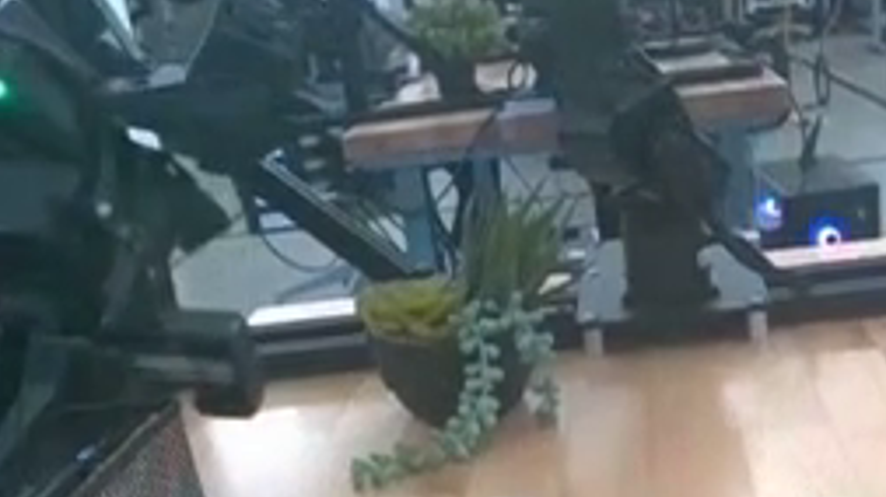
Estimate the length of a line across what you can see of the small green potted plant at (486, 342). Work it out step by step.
True span ~ 9.9 cm
Edge pixels: (371, 341), (550, 344)
Span in pixels = sqrt((550 - 371)**2 + (344 - 341)**2) = 179 px
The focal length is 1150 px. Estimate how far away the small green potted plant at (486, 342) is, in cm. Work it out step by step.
Distance = focal length * true span / span in pixels = 1150 * 9.9 / 179 = 63.6 cm
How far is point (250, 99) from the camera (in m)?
0.549
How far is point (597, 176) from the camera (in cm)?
71.5
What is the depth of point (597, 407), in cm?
65.9
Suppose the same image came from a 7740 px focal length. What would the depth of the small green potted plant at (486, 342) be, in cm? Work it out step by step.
Distance = focal length * true span / span in pixels = 7740 * 9.9 / 179 = 428.1 cm
